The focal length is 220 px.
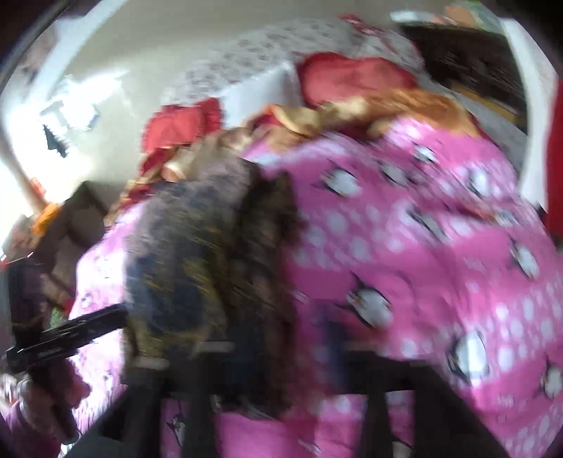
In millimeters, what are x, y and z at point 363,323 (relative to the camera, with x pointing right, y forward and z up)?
(68, 170, -62)

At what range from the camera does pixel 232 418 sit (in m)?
0.147

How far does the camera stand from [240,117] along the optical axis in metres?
0.614

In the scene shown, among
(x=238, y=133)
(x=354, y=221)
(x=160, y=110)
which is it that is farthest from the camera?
(x=160, y=110)

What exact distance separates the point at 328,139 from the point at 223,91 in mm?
624

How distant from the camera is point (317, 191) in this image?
236mm

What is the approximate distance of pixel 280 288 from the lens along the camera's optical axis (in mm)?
190

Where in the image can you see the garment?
(197, 254)

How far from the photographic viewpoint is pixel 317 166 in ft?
0.827

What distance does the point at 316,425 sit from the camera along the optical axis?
0.133 metres

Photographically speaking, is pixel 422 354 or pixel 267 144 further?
pixel 267 144

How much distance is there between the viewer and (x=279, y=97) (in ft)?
1.970

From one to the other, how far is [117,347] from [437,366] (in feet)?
1.353

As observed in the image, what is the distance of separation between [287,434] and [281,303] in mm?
118

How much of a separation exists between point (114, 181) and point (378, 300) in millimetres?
1817

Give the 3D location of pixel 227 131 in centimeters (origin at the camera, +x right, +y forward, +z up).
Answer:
(-11.9, 39.6, 25.0)

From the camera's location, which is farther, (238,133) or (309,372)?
(238,133)

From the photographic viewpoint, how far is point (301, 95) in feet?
2.058
